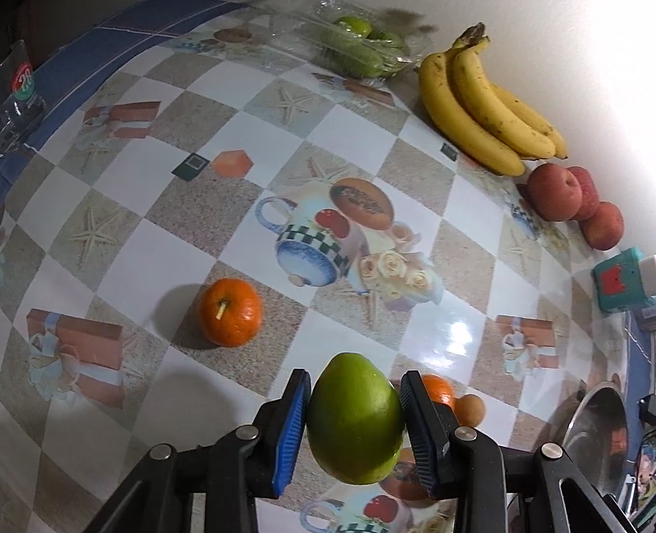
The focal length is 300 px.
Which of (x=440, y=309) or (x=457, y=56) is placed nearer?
(x=440, y=309)

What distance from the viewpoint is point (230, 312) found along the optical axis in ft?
0.469

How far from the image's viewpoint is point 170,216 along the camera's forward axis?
0.182 metres

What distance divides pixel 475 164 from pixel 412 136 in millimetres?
82

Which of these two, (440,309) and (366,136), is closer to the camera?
(440,309)

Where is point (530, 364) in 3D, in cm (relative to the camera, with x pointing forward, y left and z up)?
(21.4, -18.6, -8.6)

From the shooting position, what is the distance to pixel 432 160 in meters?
0.262

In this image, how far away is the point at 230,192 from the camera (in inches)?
7.83

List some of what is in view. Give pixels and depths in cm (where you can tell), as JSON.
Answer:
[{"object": "green mango", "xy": [355, 425], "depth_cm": 8.8}, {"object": "glass mug", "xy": [6, 105]}, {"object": "orange", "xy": [229, 311], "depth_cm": 14.3}]

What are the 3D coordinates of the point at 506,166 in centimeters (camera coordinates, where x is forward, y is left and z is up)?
(27.3, -19.4, 11.8)

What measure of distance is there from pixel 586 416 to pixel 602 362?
0.090m

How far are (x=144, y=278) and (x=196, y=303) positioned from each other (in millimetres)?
41

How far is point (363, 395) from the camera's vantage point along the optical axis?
0.095 m

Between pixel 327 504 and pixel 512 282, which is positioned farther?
pixel 512 282

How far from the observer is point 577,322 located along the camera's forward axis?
25.2cm

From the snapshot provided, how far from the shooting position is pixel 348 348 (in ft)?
0.596

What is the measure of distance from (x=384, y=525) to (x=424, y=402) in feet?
0.461

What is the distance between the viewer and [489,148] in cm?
26.7
